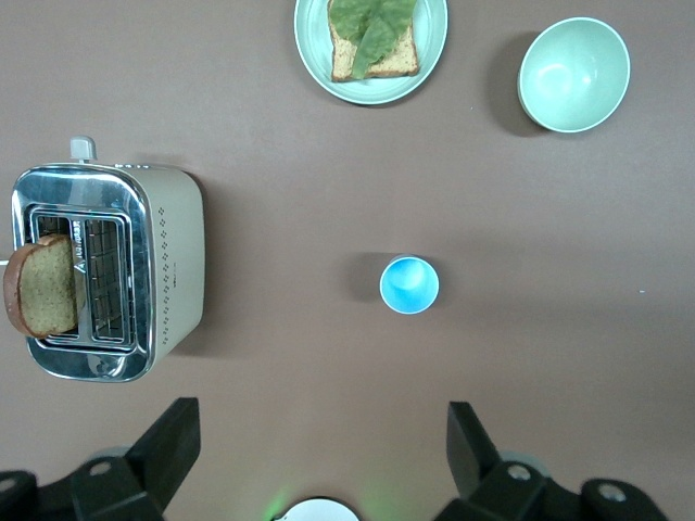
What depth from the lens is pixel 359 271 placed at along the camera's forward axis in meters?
0.638

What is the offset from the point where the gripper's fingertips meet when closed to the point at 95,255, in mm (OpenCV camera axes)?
(-281, -73, 311)

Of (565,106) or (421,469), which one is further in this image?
(421,469)

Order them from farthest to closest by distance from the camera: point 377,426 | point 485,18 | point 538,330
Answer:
point 377,426 > point 538,330 > point 485,18

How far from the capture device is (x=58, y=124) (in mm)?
604

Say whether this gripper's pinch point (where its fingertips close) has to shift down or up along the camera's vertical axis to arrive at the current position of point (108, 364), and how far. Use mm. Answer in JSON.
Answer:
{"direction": "down", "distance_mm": 56}

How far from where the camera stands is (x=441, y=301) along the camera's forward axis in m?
0.644

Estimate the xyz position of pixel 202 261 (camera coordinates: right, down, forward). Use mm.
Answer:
(-217, -6, 616)

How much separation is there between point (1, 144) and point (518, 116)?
0.746m

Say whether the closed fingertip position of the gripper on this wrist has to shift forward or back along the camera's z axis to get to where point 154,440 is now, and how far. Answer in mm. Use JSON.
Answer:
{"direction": "back", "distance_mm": 43}

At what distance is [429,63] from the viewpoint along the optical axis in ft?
1.833

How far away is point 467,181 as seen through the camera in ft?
1.985

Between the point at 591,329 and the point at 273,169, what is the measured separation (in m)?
0.540

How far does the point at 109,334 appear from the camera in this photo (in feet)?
1.634

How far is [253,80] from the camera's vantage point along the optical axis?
585 mm

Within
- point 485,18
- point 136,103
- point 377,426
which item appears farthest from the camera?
point 377,426

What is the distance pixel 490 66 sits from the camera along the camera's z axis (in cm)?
57.1

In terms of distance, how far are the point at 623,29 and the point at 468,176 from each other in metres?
0.273

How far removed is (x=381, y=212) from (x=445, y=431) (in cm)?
37.5

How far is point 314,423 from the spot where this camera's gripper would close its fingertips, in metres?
0.568

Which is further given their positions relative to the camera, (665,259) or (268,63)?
(665,259)

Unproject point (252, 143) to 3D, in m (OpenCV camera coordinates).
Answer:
(-0.141, -0.174, 0.603)

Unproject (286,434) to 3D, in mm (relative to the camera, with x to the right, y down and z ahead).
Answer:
(-108, 283, 699)

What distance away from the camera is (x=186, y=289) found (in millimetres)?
567

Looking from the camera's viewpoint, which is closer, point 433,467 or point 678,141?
point 678,141

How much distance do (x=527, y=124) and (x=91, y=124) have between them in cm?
62.1

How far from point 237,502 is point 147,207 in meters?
0.550
